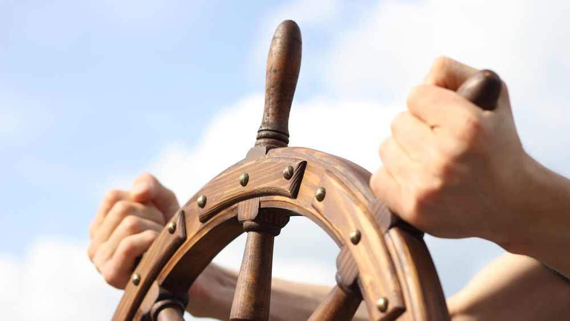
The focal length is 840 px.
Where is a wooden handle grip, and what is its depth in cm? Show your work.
Pixel: (280, 85)
Opposite edges: (271, 144), (289, 20)
Apparent span = √((289 − 271)² + (144 − 20)²) = 125 px
Actual span ≈ 13.5 cm
Depth = focal length × actual span ÷ apparent span = 840 × 13.5 ÷ 125 = 90.7 cm
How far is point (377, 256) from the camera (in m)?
0.713
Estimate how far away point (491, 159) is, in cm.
63.6
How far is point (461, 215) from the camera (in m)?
0.658
